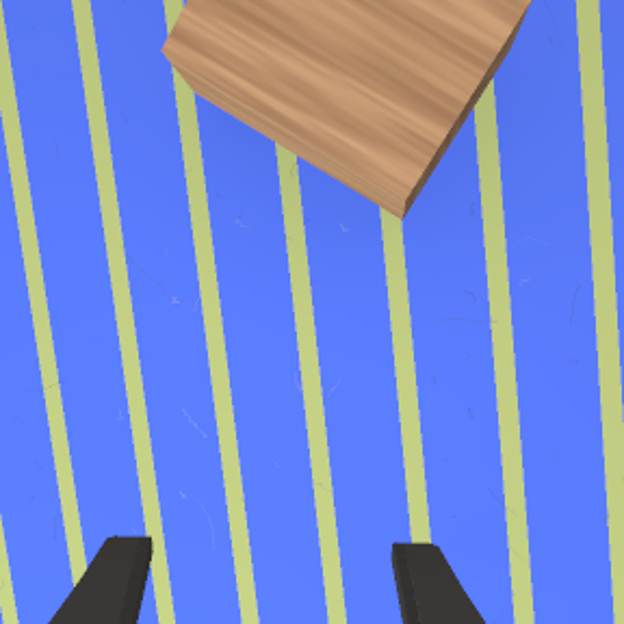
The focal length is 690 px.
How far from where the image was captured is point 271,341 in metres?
0.163

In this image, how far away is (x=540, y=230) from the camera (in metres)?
0.158

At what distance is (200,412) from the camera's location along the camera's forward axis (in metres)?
0.165

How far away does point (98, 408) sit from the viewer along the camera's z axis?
16.7 centimetres

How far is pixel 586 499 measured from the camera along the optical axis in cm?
15.5

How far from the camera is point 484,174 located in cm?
16.0

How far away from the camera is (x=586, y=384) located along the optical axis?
0.512 ft

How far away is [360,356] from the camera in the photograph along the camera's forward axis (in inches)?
6.35
